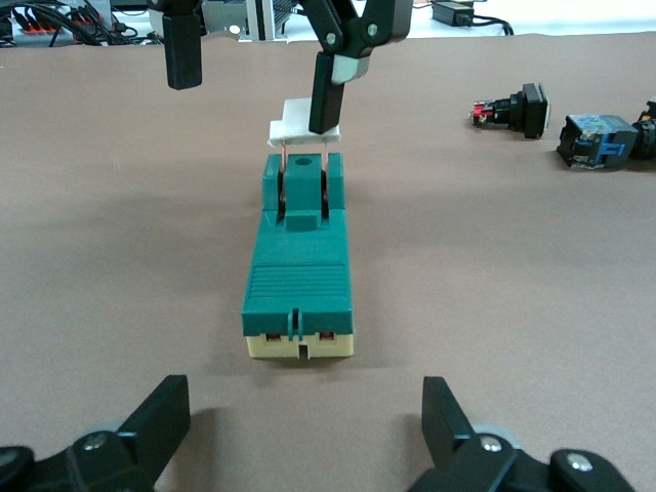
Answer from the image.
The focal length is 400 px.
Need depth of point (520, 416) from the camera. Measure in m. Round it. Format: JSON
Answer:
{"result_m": 0.15}
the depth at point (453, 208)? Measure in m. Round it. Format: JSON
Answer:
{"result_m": 0.26}
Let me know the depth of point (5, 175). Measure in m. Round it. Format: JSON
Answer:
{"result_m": 0.30}
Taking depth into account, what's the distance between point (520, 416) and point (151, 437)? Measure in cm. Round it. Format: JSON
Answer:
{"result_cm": 13}
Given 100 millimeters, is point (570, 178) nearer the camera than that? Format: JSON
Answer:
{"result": false}
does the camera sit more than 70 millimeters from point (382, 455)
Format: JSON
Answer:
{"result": true}
